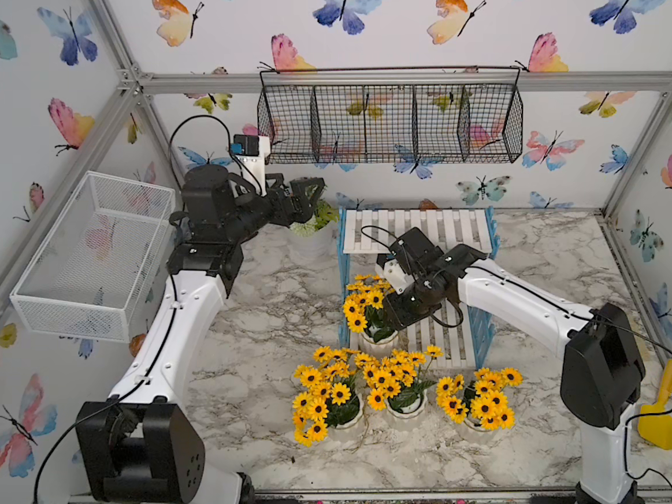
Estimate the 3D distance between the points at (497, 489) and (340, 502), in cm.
28.8
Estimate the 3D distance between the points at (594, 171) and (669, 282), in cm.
34.1
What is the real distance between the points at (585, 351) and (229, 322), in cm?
78.2
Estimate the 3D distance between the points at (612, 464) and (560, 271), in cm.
59.5
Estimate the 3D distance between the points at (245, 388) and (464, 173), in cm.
76.4
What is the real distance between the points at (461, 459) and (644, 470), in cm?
30.0
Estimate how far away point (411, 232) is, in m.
0.719
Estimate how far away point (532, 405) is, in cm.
89.1
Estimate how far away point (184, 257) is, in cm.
57.0
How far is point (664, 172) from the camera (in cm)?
103.8
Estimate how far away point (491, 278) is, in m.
0.607
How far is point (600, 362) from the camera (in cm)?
49.7
